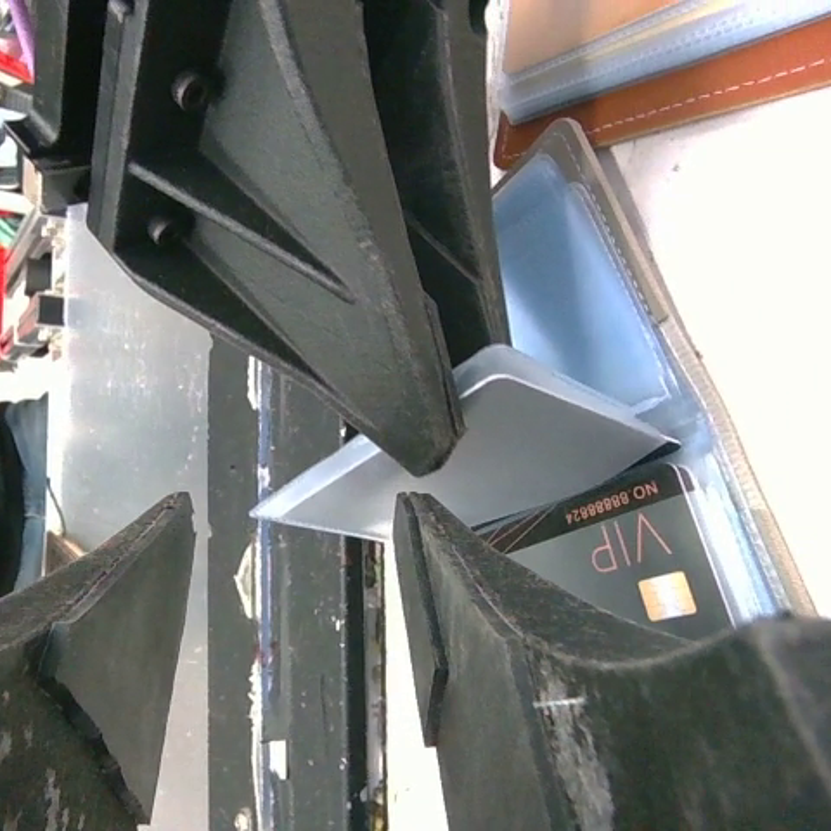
In this wrist-cam shot, is the black card on the left or the right side of the fingers? Tell me briefly.
Answer:
Right, judging by the image.
Camera distance of the black card? Roughly is fine. Tell me briefly.
Answer:
Depth: 15 centimetres.
